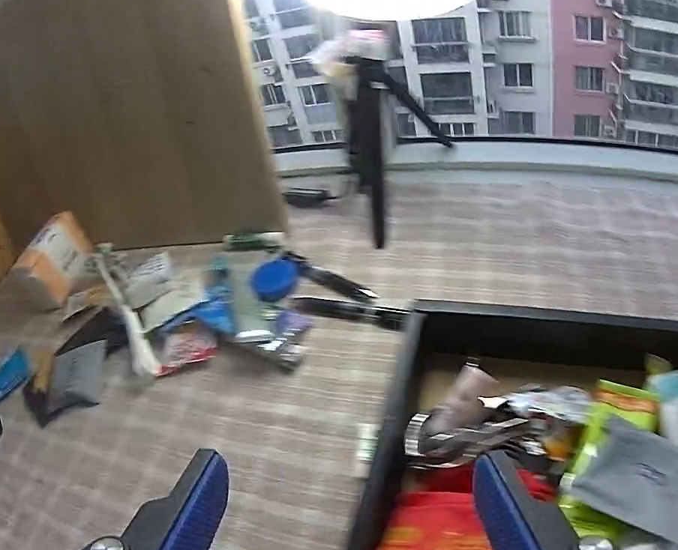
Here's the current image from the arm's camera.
the spot at pixel (676, 385) z distance from camera: 25 cm
the spot at pixel (87, 116)-the spot at pixel (628, 218) closer to camera: The spot at pixel (628, 218)
range to the spot at pixel (635, 509): 18 cm
farther item, the spot at pixel (31, 107) vs the spot at pixel (373, 292): The spot at pixel (31, 107)
the spot at pixel (676, 385) distance from the spot at pixel (635, 509): 11 cm
the spot at pixel (601, 266) depth estimate: 39 cm
3D dist the spot at pixel (373, 292) to the spot at pixel (31, 107): 54 cm
